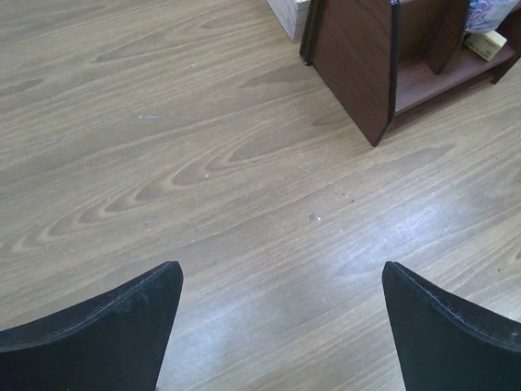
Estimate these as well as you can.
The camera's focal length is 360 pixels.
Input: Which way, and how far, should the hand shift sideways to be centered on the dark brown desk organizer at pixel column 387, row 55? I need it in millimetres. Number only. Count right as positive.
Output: 78
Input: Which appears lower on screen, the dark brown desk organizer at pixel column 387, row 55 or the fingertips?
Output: the fingertips
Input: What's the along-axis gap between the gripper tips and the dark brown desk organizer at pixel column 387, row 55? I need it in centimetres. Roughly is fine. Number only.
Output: 20
